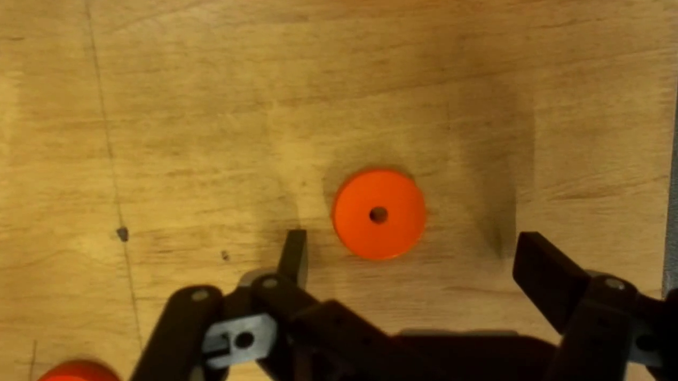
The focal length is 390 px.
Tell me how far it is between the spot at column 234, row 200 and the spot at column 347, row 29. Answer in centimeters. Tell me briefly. It comes to 8.1 centimeters.
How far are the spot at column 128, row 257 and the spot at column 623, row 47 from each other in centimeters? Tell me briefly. I get 21.7 centimeters.
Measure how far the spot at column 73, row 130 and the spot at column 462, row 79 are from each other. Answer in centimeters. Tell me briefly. About 15.4 centimeters.
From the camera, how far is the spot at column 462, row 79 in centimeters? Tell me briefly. I'd estimate 15.5 centimeters.
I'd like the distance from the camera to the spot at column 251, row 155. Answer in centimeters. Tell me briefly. The camera is 15.8 centimeters from the spot at column 251, row 155.
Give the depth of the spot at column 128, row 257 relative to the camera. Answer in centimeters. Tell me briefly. 16.3 centimeters, roughly.
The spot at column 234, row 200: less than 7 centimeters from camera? No.
